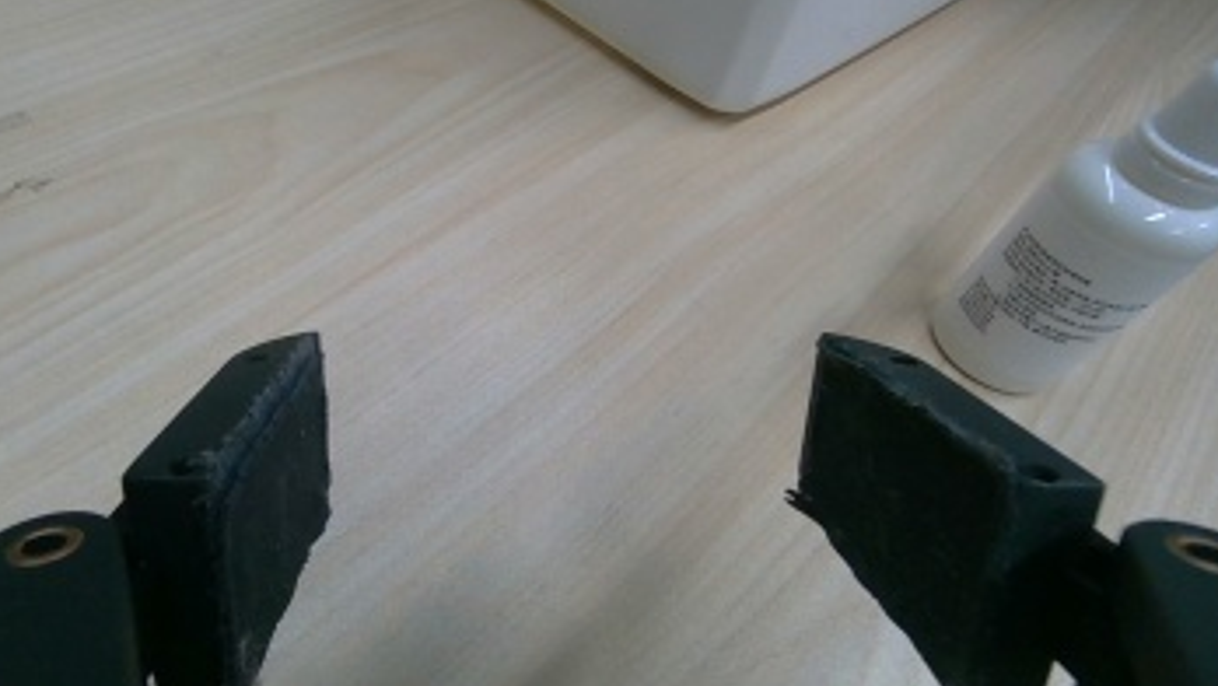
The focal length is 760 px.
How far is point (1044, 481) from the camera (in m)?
0.067
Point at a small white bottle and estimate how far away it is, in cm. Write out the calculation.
Position in the image: (1121, 225)
Edges: (1062, 168), (1164, 292)
Apparent size = sqrt((1164 - 1062)^2 + (292 - 168)^2) = 161 px
Real size ≈ 3.0 cm
Distance from the camera = focal length * real size / apparent size = 760 * 3.0 / 161 = 14.2 cm
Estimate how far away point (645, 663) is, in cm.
13.1
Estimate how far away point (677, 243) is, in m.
0.195
